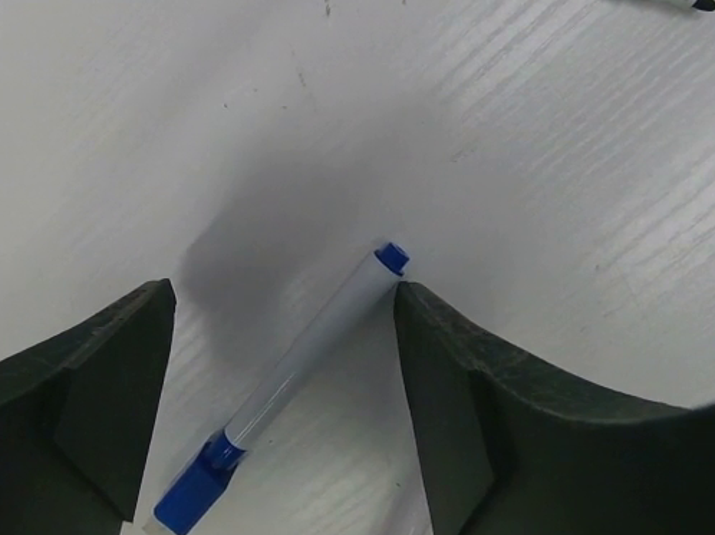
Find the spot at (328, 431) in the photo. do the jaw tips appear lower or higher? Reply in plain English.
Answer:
The jaw tips are higher in the photo.
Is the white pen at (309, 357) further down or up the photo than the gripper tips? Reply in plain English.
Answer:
In the photo, the white pen at (309, 357) appears further down.
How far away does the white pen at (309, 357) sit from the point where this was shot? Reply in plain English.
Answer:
The camera is 15.4 cm from the white pen at (309, 357).
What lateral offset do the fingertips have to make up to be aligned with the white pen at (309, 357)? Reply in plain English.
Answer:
0.7 cm right.
